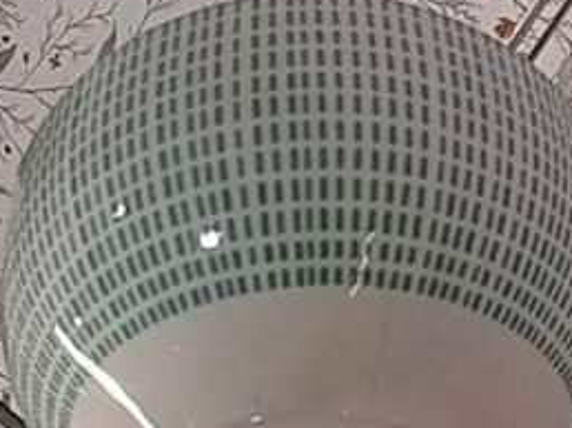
Find the depth of pixel (530, 214). Answer in cm.

It's about 9.3 cm away.

What distance is pixel (322, 109) from the camera at (cm)?

Roughly 9.1 cm.

Let me check the distance from pixel (530, 214) to pixel (236, 360). Answer in cm.

Roughly 4.1 cm in a straight line.

From pixel (542, 21), how far is pixel (16, 127) (cm)?

That's roughly 38.4 cm.

Checking: how far is pixel (389, 298) from pixel (5, 109) (cm)?

About 52.9 cm, straight-line.

Of pixel (5, 109) and pixel (236, 360), which one is farther from the camera?

Pixel (5, 109) is the more distant one.

How far back from the lens is pixel (542, 21) (cm)?

Roughly 37.2 cm from the viewpoint.

If I'm looking through this camera, how far away is pixel (389, 298) (cm)?

The depth is 8.5 cm.

